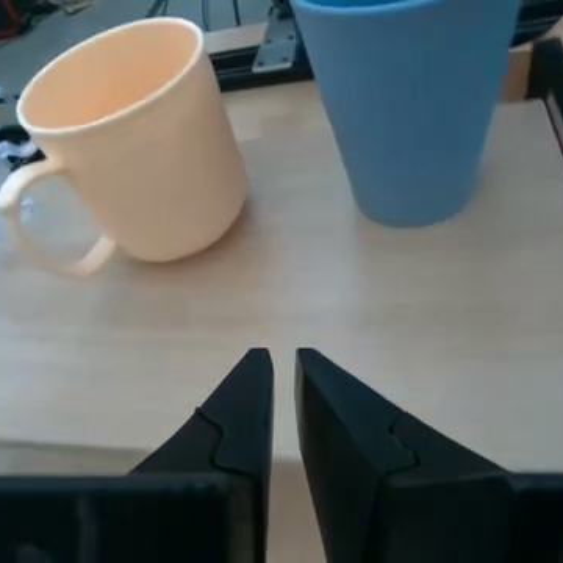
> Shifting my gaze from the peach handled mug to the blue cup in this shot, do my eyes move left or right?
right
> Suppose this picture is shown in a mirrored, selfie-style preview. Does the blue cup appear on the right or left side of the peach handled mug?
left
